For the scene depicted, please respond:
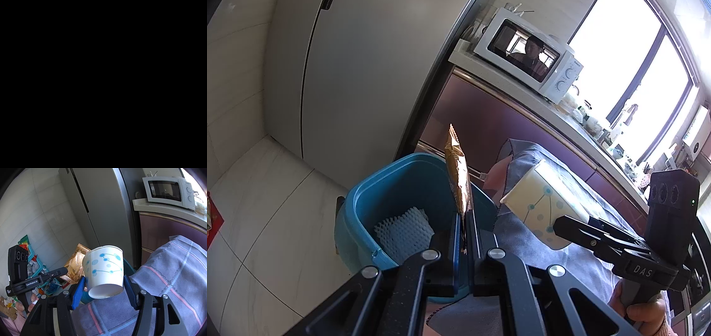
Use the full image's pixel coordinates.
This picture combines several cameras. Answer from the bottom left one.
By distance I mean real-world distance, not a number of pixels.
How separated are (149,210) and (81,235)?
113.8 centimetres

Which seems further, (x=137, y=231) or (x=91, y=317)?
(x=137, y=231)

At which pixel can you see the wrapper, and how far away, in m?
[76, 266], 0.193 m

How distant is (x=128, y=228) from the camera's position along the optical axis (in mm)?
541

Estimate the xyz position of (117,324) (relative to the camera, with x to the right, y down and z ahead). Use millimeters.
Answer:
(24, 119, 104)

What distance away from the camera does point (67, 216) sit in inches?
40.03

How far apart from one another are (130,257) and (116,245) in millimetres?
179

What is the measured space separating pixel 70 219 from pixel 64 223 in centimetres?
10.6

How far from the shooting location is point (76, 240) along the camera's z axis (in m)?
1.278

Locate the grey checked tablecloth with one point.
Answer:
[174, 271]

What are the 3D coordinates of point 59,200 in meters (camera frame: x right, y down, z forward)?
(-0.678, -0.864, 0.815)

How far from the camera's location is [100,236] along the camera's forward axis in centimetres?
90.4

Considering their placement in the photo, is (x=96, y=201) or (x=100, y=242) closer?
(x=96, y=201)

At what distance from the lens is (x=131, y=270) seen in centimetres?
25.2

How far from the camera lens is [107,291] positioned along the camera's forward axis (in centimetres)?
10.7

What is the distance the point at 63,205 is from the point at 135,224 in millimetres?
1077

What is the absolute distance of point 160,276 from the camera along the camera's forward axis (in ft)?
0.462

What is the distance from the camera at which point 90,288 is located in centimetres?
9.6

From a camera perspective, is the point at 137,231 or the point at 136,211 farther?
the point at 137,231
